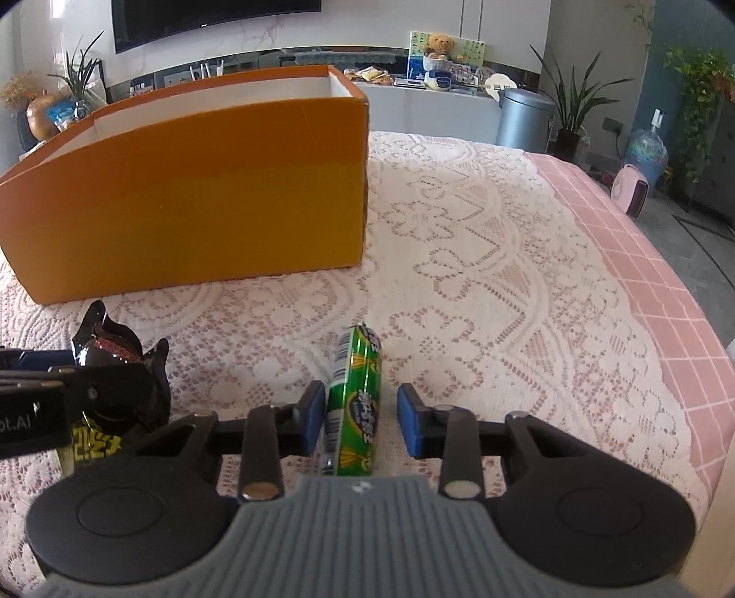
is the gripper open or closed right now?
it's open, with a gap between its two fingers.
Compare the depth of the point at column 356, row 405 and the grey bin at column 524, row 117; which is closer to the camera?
Closer: the point at column 356, row 405
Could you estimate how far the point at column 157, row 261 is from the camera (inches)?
7.9 in, roughly.
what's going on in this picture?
a gripper is reaching toward a slim green packet on a lace-covered table, with an orange box and a dark shiny packet nearby and a room with plants in the background.
